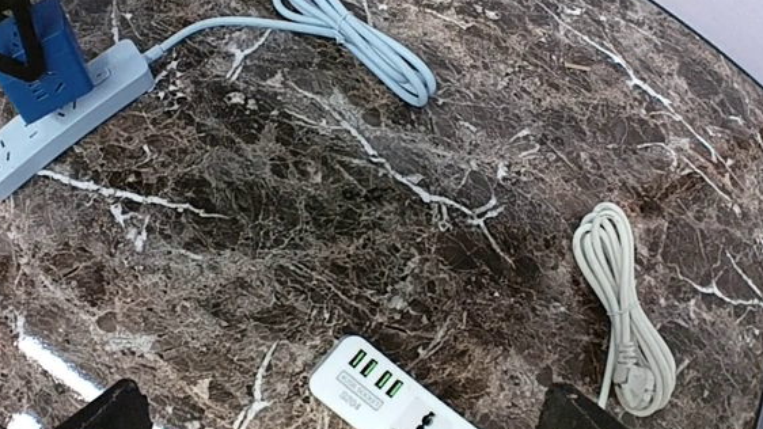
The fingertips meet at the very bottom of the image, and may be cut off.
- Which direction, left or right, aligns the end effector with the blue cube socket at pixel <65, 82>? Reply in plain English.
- To line up with the blue cube socket at pixel <65, 82>, the gripper must shift left.
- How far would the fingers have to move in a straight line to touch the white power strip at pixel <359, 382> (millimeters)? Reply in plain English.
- Measured from the fingertips, the white power strip at pixel <359, 382> is 199 millimeters away.
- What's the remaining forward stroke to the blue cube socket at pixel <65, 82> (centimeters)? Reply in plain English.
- The blue cube socket at pixel <65, 82> lies ahead of the gripper tips, along the gripper axis, by 22.0 centimeters.
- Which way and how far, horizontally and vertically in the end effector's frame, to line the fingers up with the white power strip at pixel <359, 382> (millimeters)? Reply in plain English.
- The in-plane displacement from the gripper axis to the white power strip at pixel <359, 382> amounts to 9 millimeters to the right and 148 millimeters down.
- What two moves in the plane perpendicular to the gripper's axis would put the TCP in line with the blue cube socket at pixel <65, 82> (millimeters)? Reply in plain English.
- In the gripper frame, pointing the fingers straight at the blue cube socket at pixel <65, 82> calls for a shift of 196 millimeters to the left and 27 millimeters up.
